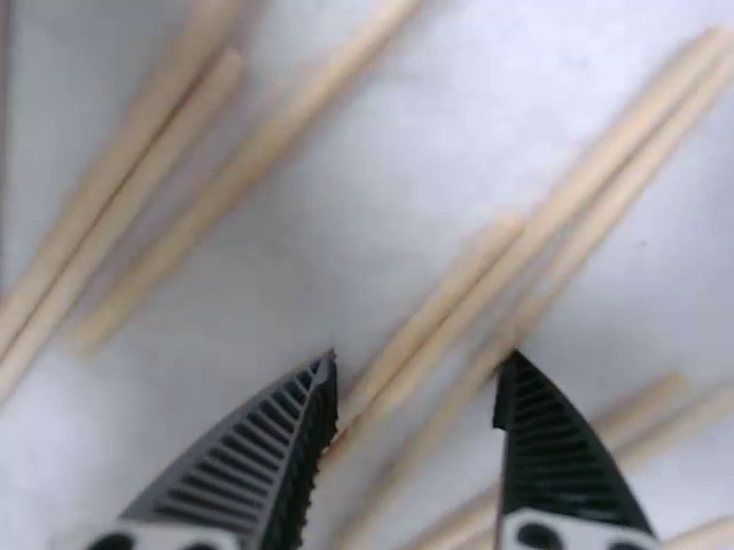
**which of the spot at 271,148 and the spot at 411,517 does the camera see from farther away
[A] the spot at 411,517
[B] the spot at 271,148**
A

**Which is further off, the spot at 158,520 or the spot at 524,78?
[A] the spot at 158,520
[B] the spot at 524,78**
B

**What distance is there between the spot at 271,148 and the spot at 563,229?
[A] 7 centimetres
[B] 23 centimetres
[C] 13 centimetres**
A

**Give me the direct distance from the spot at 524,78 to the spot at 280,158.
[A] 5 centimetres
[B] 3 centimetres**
A

